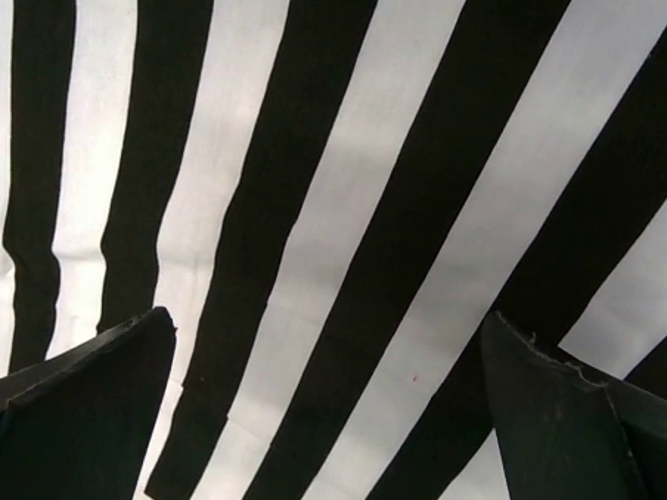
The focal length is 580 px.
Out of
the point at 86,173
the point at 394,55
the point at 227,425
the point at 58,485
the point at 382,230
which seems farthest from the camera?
the point at 227,425

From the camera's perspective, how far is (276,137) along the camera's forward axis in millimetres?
157

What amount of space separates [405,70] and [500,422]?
0.279ft

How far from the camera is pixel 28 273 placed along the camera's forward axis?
0.220 metres

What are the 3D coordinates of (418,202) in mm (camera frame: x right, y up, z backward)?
(22, 12, -149)

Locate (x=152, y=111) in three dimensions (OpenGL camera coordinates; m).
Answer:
(-0.052, 0.040, -0.169)

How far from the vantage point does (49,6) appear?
0.167 meters

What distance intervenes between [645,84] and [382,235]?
7.1 cm

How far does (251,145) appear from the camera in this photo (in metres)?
0.161

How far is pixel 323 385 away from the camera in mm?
188

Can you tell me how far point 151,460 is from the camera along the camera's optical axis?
242 mm

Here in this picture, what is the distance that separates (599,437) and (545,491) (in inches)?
1.08

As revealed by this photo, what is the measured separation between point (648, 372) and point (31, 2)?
19.8 cm

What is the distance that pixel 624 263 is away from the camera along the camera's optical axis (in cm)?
13.6

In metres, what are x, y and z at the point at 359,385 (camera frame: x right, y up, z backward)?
(0.008, -0.043, -0.182)

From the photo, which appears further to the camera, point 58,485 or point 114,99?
point 114,99

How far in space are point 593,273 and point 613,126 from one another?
3.6 cm

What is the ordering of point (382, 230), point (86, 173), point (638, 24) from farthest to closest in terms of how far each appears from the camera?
1. point (86, 173)
2. point (382, 230)
3. point (638, 24)

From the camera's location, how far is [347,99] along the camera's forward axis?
14.5cm

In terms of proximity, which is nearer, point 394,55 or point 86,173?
point 394,55

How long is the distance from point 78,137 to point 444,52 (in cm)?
11.7

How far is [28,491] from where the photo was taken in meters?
0.084

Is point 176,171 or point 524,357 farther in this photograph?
point 176,171
